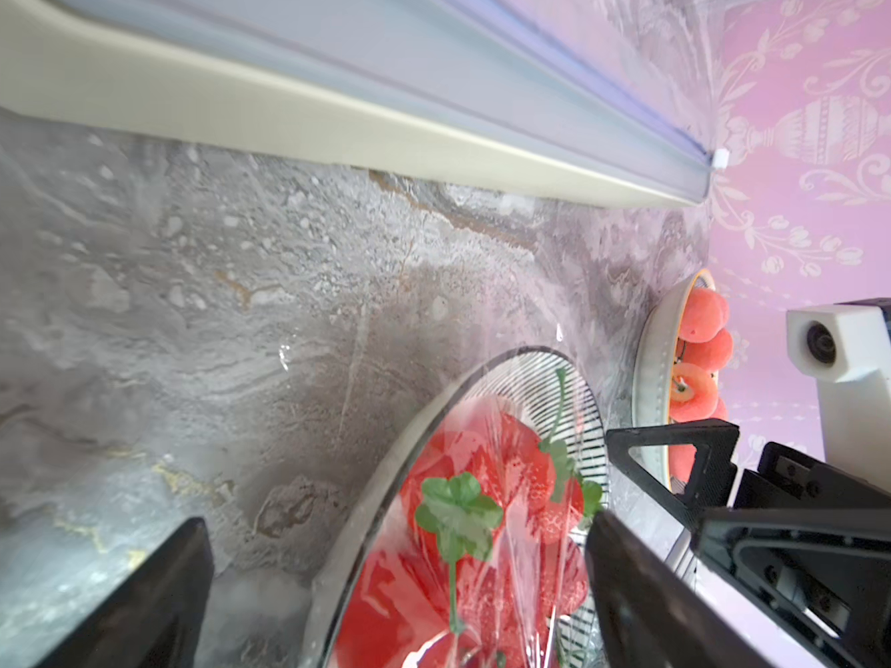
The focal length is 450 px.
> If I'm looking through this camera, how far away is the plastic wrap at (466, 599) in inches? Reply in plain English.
The z-distance from the camera to the plastic wrap at (466, 599) is 6 inches.
